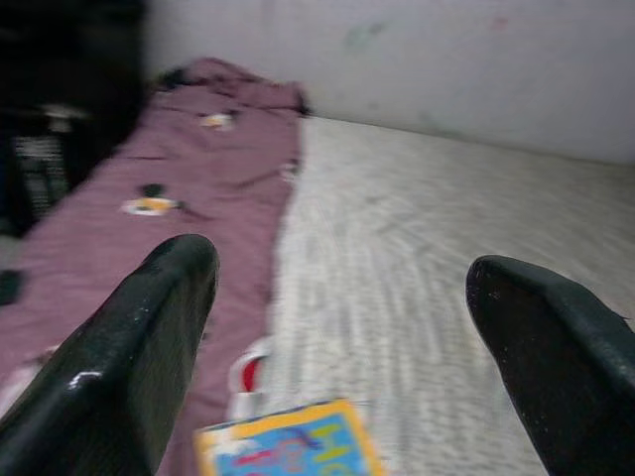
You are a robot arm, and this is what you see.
> Which is the more distant of the book at (289, 443) and the surface at (63, 281)?
The surface at (63, 281)
> Between the book at (289, 443) and the surface at (63, 281), how far is it? Round it.
40 cm
> Does the camera see the surface at (62, 328) at a greater distance than the surface at (87, 49)? Return a boolean.
False
> which of the surface at (316, 396) and the surface at (536, 297) does the camera see from farther away
The surface at (316, 396)
> Let me check the distance from the surface at (536, 297) to the surface at (319, 394). Round it.
49 cm
> Report the depth value at the surface at (319, 394). Round it.
52 cm
> What is the Euclidean distance between the surface at (87, 49) and the surface at (316, 396)? Round it.
101 cm
